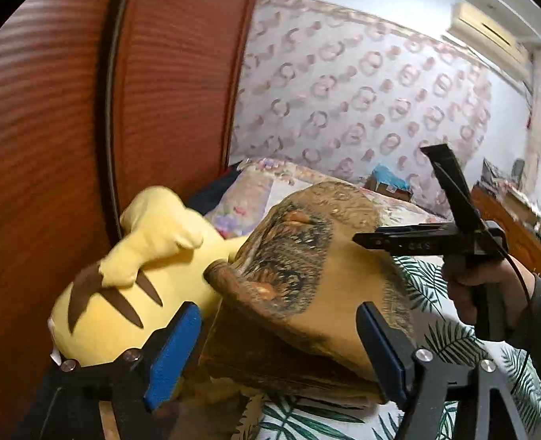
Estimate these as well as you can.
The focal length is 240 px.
<question>Tell me if the point at 338,439 is beyond 20 centimetres from the camera. (yes/no)</question>
<answer>no</answer>
<question>How far is the point at 375,140 from where the picture was taken? (in cm) Leave out the unit.</question>
<answer>179.8</answer>
<question>Straight-line distance, the point at 338,439 to the point at 375,140? (in cm) Leave out the unit.</question>
<answer>203.3</answer>
